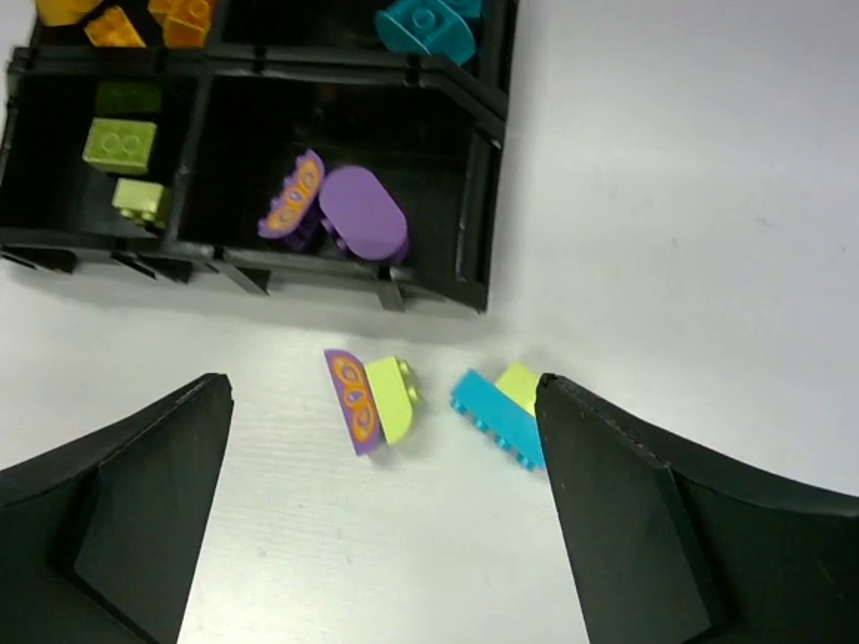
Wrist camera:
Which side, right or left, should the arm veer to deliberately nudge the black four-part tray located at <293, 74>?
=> left
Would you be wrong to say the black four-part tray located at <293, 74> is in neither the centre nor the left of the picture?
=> yes
